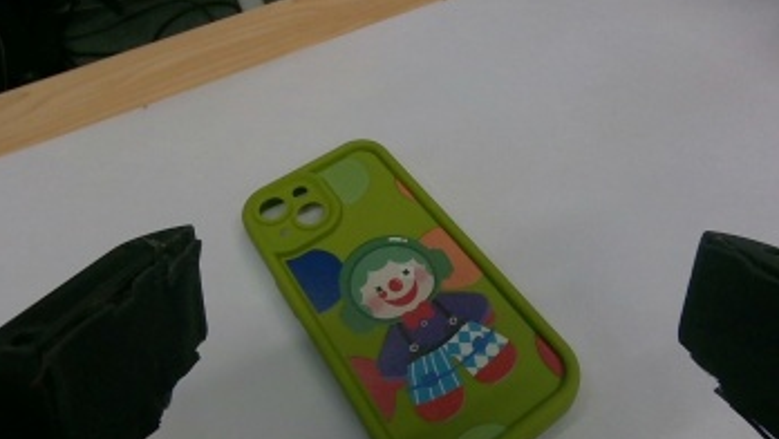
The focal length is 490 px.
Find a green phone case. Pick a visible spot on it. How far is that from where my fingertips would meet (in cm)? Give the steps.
Where the fingertips would meet: at (437, 261), depth ~ 11.4 cm
Green phone case: at (410, 314), depth ~ 18.8 cm
Forward = object depth - fingertip depth = 18.8 - 11.4 = 7.4 cm
Right of the fingertips ~ -0.4 cm
Down from the fingertips ~ 2.5 cm
Total distance = sqrt(forward**2 + right**2 + down**2) = sqrt(7.4**2 + (-0.4)**2 + 2.5**2) = 7.8 cm
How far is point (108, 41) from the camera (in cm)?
145.1
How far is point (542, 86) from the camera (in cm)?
26.6
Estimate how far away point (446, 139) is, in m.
0.250
